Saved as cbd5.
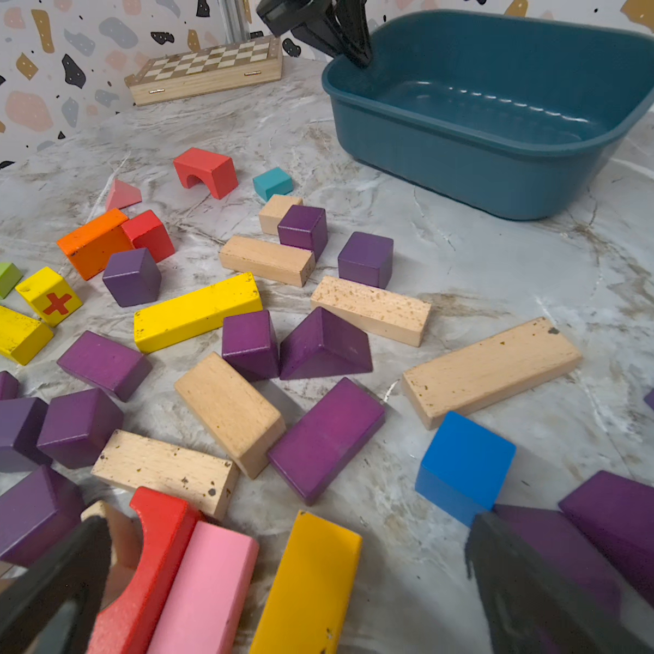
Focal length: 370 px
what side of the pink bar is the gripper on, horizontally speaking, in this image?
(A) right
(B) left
A
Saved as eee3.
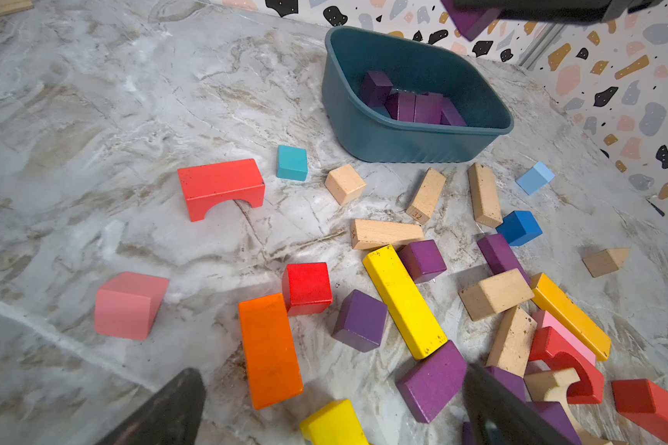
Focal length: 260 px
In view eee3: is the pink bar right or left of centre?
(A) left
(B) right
B
